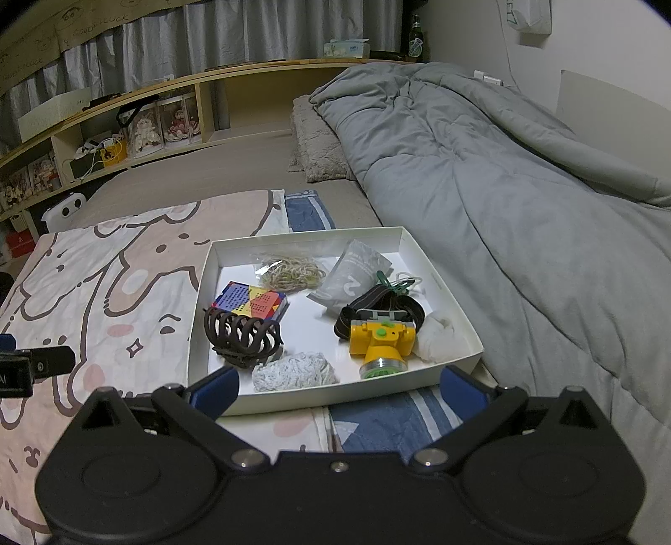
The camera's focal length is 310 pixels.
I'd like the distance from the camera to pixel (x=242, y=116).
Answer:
121.1 centimeters or so.
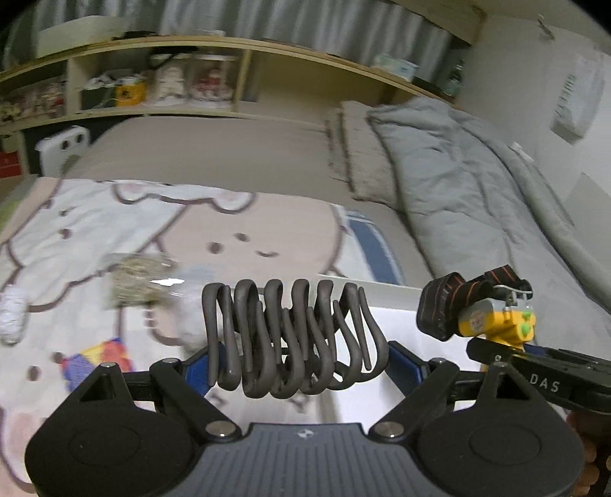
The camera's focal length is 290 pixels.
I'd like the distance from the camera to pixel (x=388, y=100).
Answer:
112.8 centimeters or so.
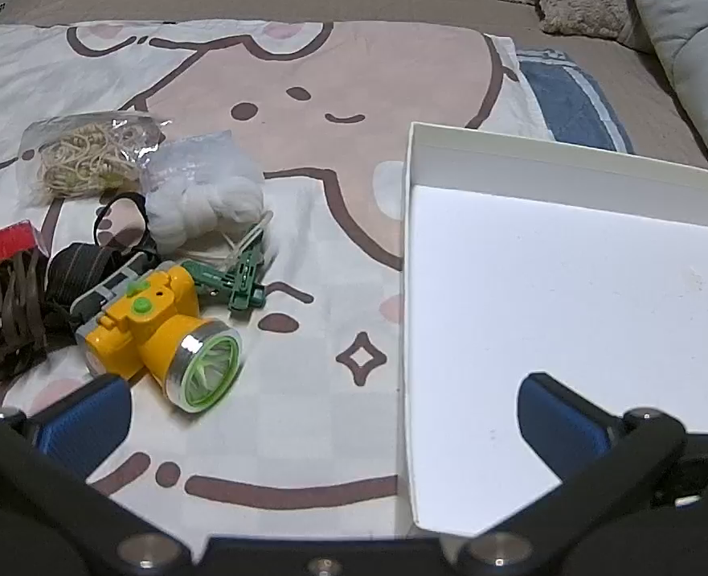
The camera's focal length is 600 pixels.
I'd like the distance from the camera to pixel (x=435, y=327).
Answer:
34.4 centimeters or so.
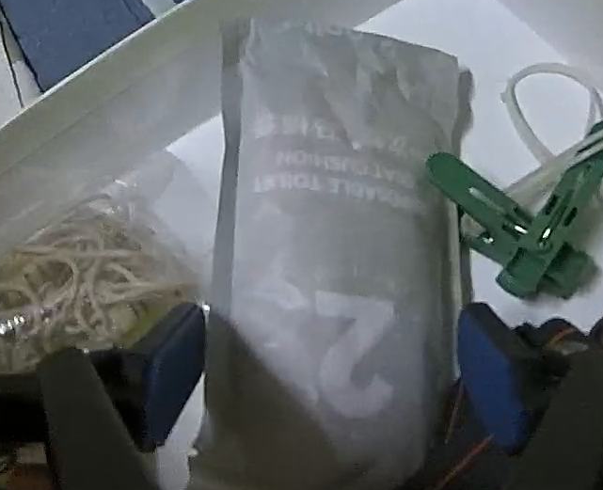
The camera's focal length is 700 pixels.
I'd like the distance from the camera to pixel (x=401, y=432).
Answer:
16.0 centimeters or so.
